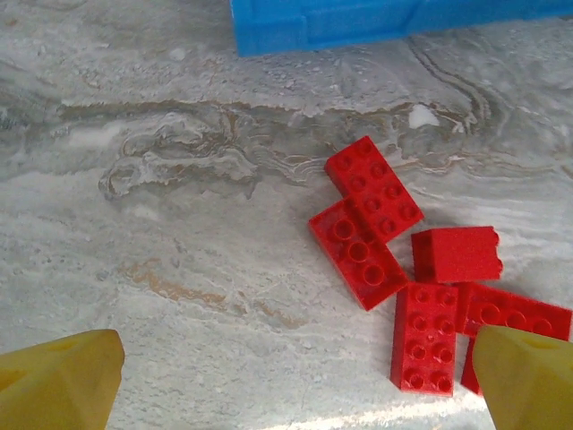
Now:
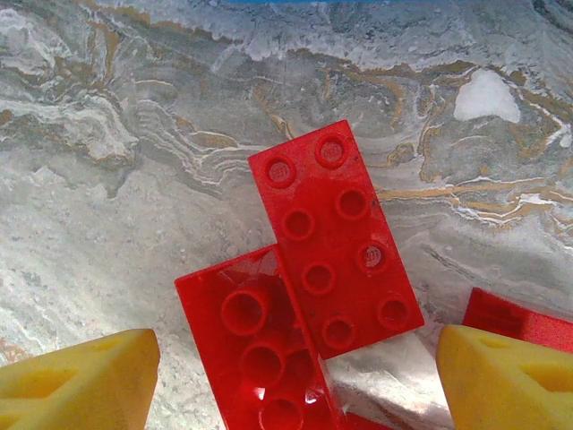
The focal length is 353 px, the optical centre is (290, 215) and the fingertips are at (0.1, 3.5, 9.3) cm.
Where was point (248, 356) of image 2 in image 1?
[351, 249]
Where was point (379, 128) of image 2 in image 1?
[377, 139]
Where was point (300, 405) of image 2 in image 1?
[381, 266]
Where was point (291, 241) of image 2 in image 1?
[357, 192]
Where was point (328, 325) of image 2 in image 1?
[384, 224]
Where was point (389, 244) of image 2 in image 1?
[399, 184]
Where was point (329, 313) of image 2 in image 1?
[382, 219]
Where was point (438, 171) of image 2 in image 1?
[409, 153]
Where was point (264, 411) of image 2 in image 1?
[365, 272]
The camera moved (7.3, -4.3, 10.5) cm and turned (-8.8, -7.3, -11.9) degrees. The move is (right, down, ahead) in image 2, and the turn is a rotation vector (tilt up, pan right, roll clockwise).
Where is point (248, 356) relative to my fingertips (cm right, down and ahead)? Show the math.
In image 1: (351, 249)
Lens distortion: small
Corrected for the turn = (351, 249) rotated by (8.8, 7.3, 11.9) degrees = (395, 212)
Disparity in x = 395 - 248 = 147 px
Pixels from centre = 395 - 290 = 105 px
Depth = (focal length × move right - pixels from centre × move ahead) / disparity = (353 × 7.3 - 105 × 10.5) / 147 = (2576.9 - 1102.5) / 147 = 1474.4 / 147 = 10.0 cm
Right of the camera = (x - centre x) × depth / focal length = (248 - 290) × 10.0 / 353 = -1.2 cm
Down from the camera = (y - centre y) × depth / focal length = (356 - 215) × 10.0 / 353 = 4.0 cm
Offset = (right, down, depth) - fingertips = (-1.2, 4.0, 10.0) - (0.1, 3.5, 9.3) = (-1.3, 0.5, 0.7) cm
If I closed now, would that point be between the fingertips? yes
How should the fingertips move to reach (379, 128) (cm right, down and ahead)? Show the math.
In image 1: (377, 139)
Lens distortion: small
Corrected for the turn = (377, 139) rotated by (8.8, 7.3, 11.9) degrees = (453, 102)
Disparity in x = 453 - 379 = 74 px
Pixels from centre = 453 - 290 = 163 px
Depth = (focal length × move right - pixels from centre × move ahead) / disparity = (353 × 7.3 - 163 × 10.5) / 74 = (2576.9 - 1711.5) / 74 = 865.4 / 74 = 11.7 cm
Right of the camera = (x - centre x) × depth / focal length = (379 - 290) × 11.7 / 353 = 2.9 cm
Down from the camera = (y - centre y) × depth / focal length = (128 - 215) × 11.7 / 353 = -2.9 cm
Offset = (right, down, depth) - fingertips = (2.9, -2.9, 11.7) - (0.1, 3.5, 9.3) = (2.8, -6.4, 2.4) cm
If I closed now, would that point be between the fingertips? no
